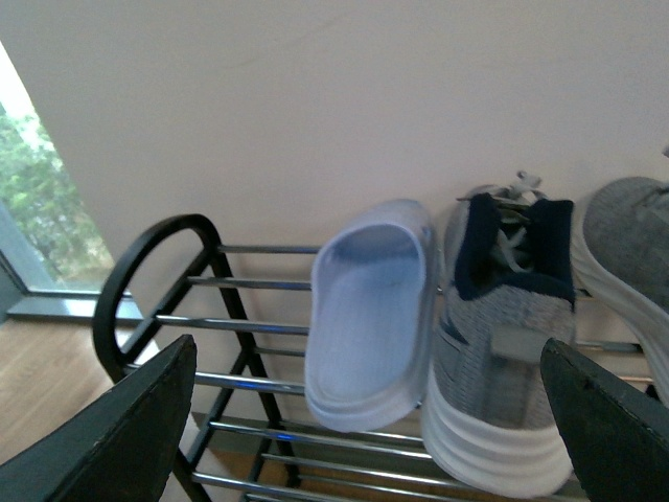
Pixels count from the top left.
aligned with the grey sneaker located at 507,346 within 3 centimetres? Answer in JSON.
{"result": false}
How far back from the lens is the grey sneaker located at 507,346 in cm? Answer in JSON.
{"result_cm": 16}
